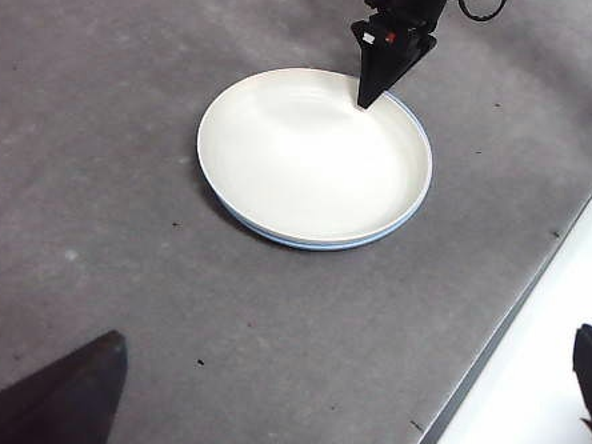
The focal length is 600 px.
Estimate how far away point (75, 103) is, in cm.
56.1
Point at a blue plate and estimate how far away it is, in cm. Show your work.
Location: (318, 243)
Edge pixels: (198, 159), (432, 159)
Apparent span = 432 − 198 = 234 px
Real span ≈ 20.3 cm
Depth = focal length × real span / apparent span = 600 × 20.3 / 234 = 52.1 cm
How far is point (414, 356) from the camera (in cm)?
45.5
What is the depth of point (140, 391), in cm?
41.4
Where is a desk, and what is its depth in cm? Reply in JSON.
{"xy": [76, 78], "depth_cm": 58.0}
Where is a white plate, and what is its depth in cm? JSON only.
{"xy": [308, 154], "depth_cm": 54.8}
